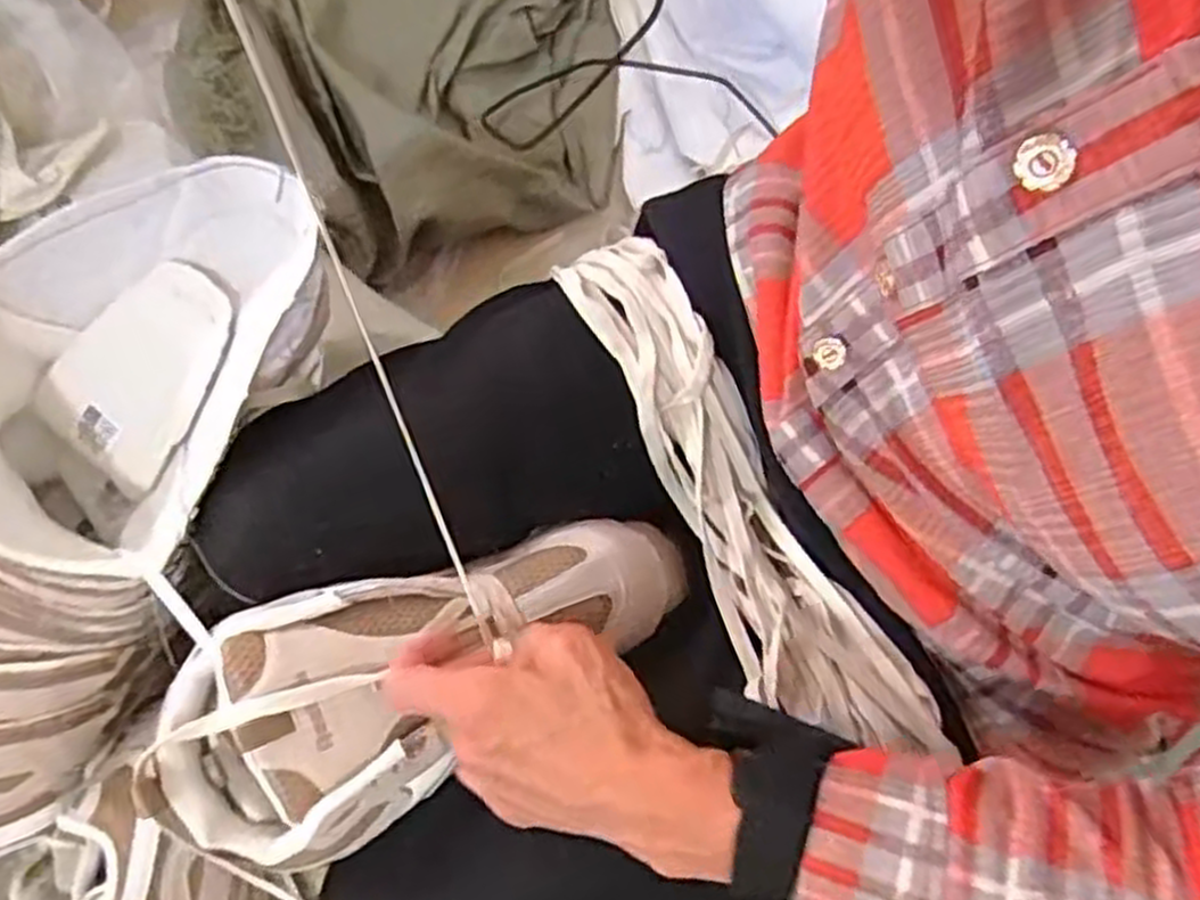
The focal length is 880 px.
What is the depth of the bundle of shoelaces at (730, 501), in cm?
43.9
